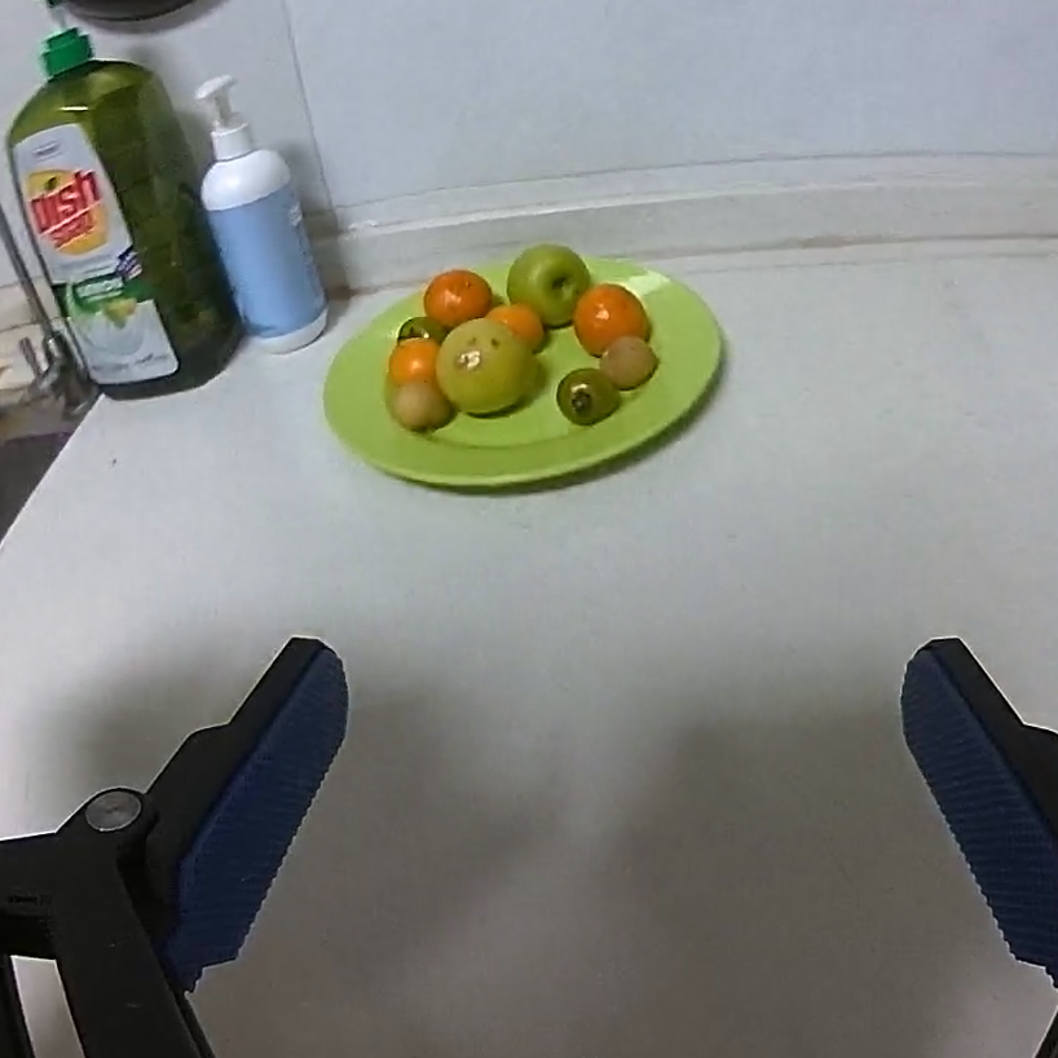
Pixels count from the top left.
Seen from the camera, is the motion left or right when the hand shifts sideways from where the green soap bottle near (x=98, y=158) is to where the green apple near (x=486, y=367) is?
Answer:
Right.
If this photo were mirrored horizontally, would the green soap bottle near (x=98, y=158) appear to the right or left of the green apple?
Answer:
Right.
